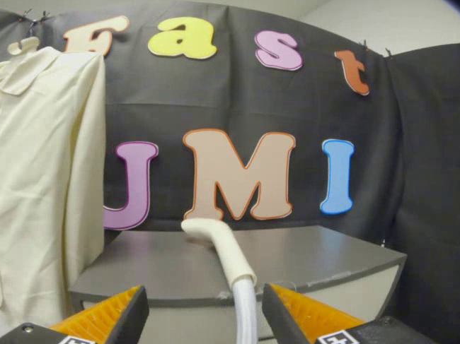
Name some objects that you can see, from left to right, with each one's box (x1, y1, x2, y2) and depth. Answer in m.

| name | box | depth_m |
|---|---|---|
| yellow letter a | [149, 17, 217, 59] | 0.606 |
| beige letter M | [183, 129, 295, 220] | 0.660 |
| blue letter I | [320, 139, 355, 215] | 0.739 |

